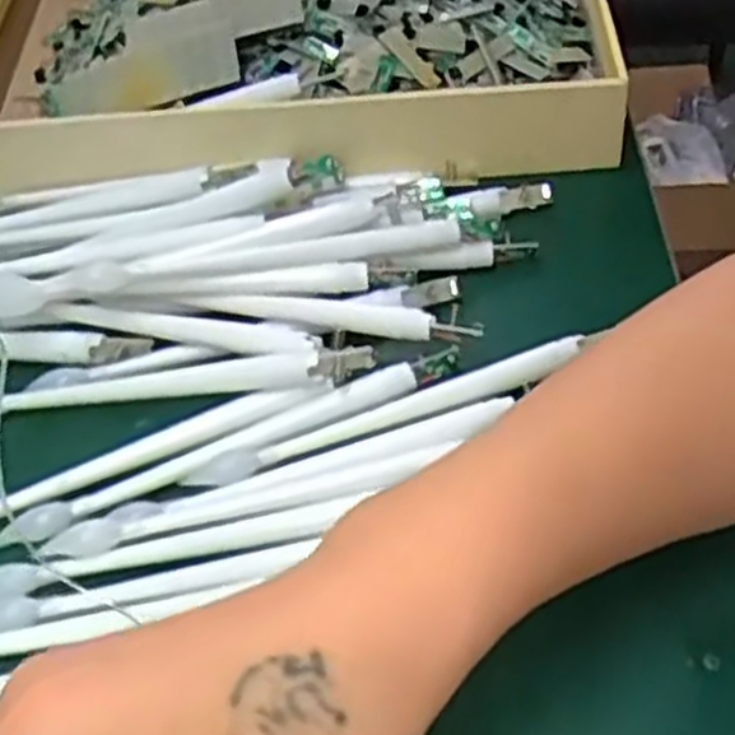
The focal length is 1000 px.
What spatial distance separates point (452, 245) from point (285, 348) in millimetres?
75

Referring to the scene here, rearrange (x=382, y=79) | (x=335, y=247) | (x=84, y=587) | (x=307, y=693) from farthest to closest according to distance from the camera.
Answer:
(x=382, y=79) → (x=335, y=247) → (x=84, y=587) → (x=307, y=693)

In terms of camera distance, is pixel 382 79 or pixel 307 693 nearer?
pixel 307 693

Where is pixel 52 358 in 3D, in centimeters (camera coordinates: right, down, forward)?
(-11.3, -0.4, 37.4)

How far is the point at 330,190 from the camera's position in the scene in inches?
15.40

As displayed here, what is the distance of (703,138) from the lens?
841 millimetres

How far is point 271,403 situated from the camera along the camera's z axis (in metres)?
0.35

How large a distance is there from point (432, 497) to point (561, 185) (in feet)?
0.67

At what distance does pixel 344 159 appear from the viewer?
403 millimetres

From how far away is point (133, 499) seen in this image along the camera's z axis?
337 mm

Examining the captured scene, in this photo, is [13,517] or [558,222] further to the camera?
[558,222]

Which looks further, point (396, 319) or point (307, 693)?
point (396, 319)

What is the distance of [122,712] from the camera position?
191 mm

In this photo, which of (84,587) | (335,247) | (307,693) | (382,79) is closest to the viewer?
(307,693)

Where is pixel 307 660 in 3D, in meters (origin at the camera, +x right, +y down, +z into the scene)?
(-0.011, 0.057, 0.206)

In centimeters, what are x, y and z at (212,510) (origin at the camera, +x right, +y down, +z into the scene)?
(-4.9, 4.5, 33.2)

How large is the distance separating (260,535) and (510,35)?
24.1 cm

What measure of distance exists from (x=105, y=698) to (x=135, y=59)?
30.7 cm

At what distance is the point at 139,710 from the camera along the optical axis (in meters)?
0.19

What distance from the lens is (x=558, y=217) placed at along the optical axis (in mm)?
398

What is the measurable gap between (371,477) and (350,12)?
205mm

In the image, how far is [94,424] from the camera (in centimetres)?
36.0

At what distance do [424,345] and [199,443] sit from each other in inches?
3.29
